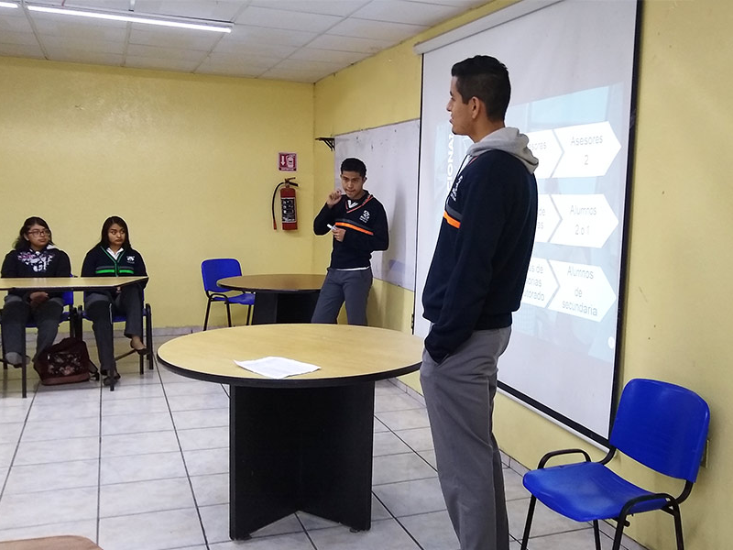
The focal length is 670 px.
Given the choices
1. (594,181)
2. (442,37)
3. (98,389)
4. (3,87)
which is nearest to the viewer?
(594,181)

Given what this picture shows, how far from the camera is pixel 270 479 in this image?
295cm

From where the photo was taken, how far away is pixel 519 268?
227 centimetres

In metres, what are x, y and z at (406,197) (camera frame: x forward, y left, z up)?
(5.11, -0.30, 0.59)

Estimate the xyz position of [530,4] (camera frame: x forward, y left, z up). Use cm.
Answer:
(343, -84, 138)

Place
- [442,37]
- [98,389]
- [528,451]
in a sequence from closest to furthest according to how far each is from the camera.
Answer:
[528,451], [442,37], [98,389]

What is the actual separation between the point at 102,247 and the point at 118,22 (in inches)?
70.1

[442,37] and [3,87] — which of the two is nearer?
[442,37]

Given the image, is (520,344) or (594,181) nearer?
(594,181)

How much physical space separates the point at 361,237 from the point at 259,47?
1888mm

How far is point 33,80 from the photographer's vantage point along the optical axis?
21.4 feet

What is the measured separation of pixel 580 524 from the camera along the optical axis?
10.0 feet

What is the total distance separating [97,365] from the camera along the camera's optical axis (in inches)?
227

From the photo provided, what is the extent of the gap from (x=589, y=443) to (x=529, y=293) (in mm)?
844

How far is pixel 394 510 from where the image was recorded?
319cm

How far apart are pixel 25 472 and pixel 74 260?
3.64 metres

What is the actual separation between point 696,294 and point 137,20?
4152 mm

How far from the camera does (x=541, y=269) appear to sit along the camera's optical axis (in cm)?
342

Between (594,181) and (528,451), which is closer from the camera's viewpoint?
(594,181)

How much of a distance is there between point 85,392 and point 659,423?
4.08 meters

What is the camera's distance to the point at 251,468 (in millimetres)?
2860

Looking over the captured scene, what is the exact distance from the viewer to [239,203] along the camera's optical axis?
24.0ft

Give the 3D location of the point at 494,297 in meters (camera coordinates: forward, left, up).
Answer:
(2.24, -0.43, -0.07)
